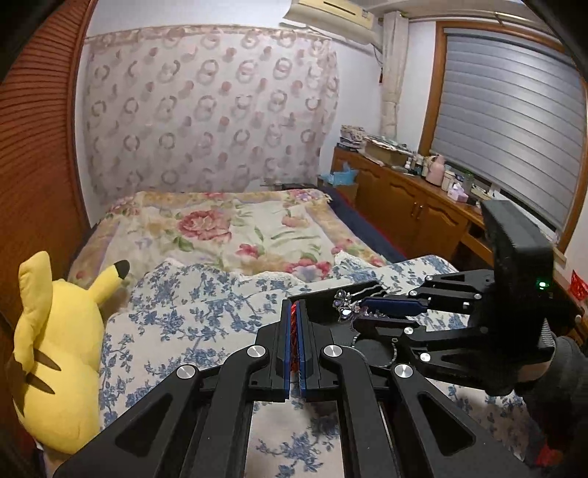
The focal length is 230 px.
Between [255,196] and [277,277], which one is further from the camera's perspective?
[255,196]

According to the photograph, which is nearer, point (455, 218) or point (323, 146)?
point (455, 218)

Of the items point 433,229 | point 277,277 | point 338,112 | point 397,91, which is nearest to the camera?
point 277,277

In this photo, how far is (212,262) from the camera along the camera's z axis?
761 mm

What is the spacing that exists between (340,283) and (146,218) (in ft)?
3.202

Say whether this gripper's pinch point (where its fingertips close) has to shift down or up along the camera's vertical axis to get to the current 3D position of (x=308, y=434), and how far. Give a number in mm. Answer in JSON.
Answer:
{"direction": "down", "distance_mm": 145}

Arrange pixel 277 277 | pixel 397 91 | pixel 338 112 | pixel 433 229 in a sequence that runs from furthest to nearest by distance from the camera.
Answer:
pixel 338 112 > pixel 397 91 > pixel 433 229 > pixel 277 277

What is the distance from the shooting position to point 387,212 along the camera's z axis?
165.7 cm

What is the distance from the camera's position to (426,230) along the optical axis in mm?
1349

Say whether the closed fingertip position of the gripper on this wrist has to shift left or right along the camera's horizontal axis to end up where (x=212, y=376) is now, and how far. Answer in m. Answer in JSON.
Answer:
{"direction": "left", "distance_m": 0.030}

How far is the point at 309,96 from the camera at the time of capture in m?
1.699

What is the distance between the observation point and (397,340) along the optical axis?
0.148 metres

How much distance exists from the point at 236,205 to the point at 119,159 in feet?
4.154

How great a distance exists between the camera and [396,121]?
69.21 inches

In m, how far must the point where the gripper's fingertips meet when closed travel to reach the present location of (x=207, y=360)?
0.159

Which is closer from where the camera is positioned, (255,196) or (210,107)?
(255,196)

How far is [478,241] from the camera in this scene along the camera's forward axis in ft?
3.282

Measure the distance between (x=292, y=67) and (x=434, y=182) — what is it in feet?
5.018

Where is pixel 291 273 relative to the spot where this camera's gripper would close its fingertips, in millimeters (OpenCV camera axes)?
(-7, 44, 626)

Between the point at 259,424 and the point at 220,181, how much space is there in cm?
199.3

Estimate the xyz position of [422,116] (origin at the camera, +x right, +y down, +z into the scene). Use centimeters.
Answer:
(115.4, -119.5, 151.7)

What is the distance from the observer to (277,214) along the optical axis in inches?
45.84

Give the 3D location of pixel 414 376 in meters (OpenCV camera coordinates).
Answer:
(0.041, 0.043, 0.061)

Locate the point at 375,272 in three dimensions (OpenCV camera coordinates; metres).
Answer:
(0.149, 0.041, 0.392)

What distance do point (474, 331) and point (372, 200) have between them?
1813mm

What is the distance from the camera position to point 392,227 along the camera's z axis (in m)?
1.628

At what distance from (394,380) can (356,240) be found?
1014mm
